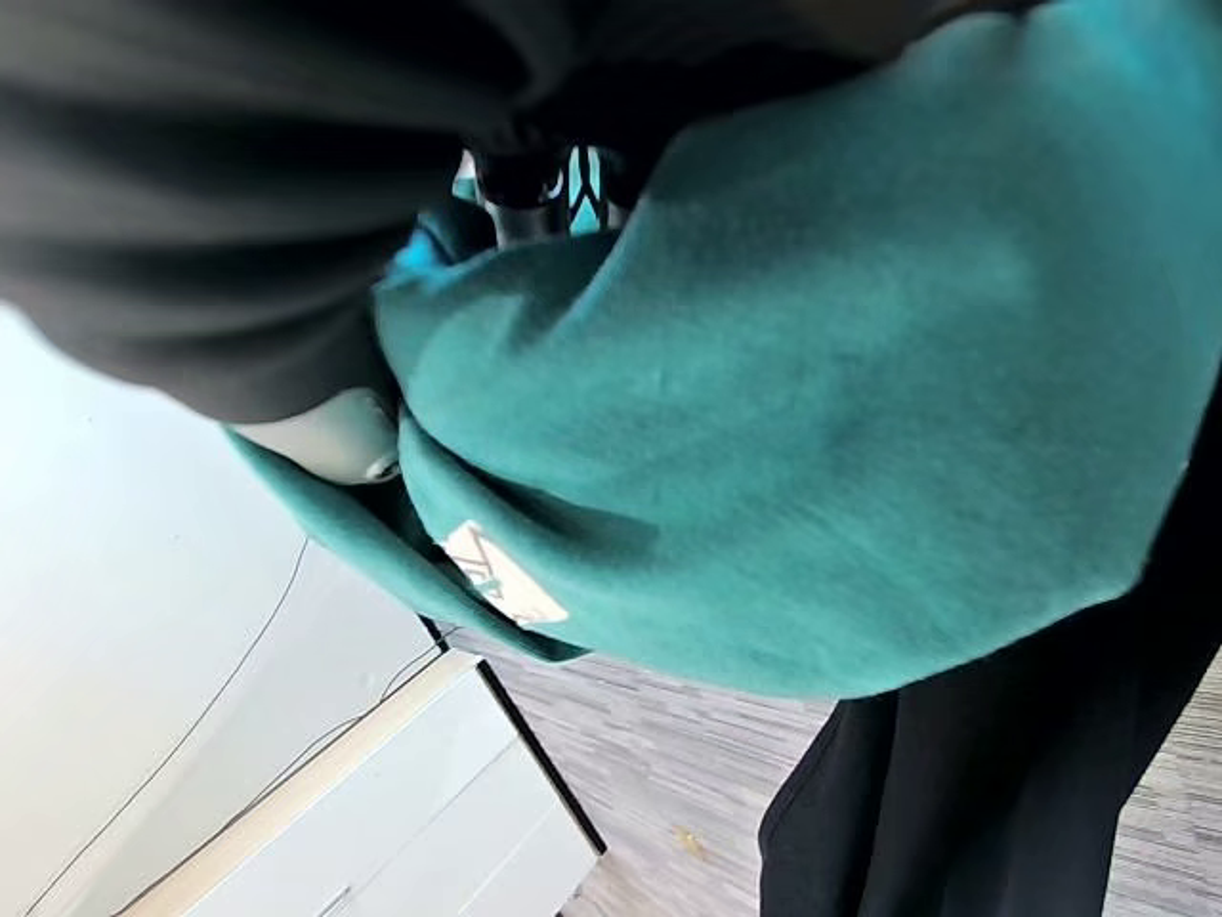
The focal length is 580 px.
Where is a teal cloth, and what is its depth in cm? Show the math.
Location: (829, 430)
Endpoints: (693, 131), (913, 678)
Apparent size = √((913 - 693)² + (678 - 131)²) = 590 px
Physical size ≈ 6.6 cm
Depth = focal length · physical size / apparent size = 580 · 6.6 / 590 = 6.5 cm
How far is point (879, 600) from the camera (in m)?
0.06
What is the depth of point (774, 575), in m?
0.07
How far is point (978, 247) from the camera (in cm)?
5.1
